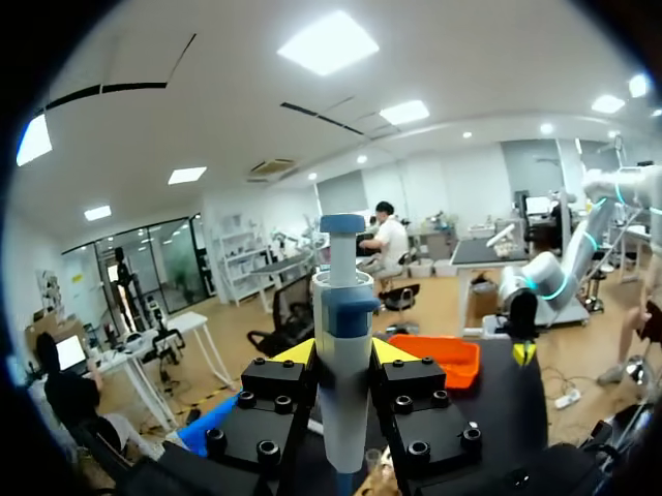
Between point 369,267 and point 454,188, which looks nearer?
point 369,267

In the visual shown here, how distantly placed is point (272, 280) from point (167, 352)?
10.554 ft

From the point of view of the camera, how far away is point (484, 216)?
420.3 centimetres

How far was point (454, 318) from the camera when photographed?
2.20m

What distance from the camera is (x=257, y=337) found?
260.4cm

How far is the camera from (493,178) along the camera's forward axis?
388.3 centimetres

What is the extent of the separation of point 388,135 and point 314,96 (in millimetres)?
1986

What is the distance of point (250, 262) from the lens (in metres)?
4.68

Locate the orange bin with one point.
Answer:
[437, 354]

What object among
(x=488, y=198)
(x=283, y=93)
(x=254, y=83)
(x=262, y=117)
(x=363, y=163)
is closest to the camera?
(x=254, y=83)

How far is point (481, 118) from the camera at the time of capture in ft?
8.17

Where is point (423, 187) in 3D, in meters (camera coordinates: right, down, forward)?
(1.926, -1.689, 4.767)

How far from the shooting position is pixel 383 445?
1.193 ft

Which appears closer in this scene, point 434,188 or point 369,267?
point 369,267

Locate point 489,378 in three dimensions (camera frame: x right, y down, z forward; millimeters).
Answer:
(430, 350, 463)

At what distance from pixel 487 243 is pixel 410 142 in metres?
2.69

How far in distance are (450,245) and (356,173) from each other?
3.31 meters

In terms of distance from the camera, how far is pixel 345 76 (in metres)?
1.58
